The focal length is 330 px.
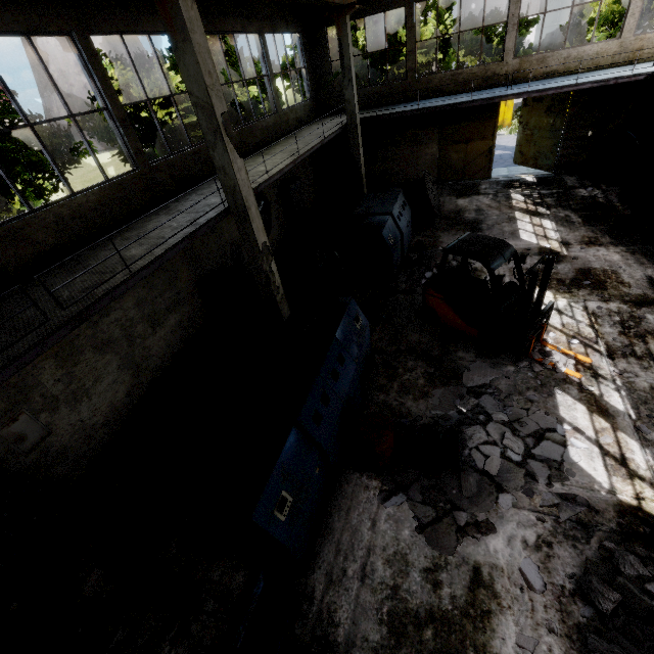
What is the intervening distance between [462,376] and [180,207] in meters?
8.07

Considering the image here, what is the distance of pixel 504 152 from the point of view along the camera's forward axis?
2198 cm

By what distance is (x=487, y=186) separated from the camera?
657 inches

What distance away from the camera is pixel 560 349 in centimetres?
774

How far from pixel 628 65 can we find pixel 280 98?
28.0 meters

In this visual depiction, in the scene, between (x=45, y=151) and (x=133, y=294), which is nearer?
(x=45, y=151)

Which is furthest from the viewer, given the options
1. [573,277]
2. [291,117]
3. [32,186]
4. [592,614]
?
[32,186]

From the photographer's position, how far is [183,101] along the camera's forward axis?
50.1 ft

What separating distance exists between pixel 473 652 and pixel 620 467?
152 inches

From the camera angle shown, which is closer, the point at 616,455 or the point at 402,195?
the point at 616,455

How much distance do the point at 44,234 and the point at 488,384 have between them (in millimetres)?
9755

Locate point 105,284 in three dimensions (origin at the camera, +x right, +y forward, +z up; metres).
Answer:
(-3.61, 5.33, 0.69)

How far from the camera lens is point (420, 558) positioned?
5109mm

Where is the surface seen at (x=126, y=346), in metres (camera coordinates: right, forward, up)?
(-5.03, 8.20, -0.50)

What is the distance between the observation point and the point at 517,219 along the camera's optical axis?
13.4 metres

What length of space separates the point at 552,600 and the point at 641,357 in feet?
18.6

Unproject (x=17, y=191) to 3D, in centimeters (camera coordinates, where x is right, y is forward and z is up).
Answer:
(-570, 603, 250)

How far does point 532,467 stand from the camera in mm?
5855

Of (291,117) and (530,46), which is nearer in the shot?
(291,117)

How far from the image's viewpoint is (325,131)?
1377 cm

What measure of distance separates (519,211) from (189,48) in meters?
13.4

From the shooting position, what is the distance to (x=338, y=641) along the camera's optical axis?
14.9ft

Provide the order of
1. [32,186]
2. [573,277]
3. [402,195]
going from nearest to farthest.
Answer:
[573,277]
[402,195]
[32,186]
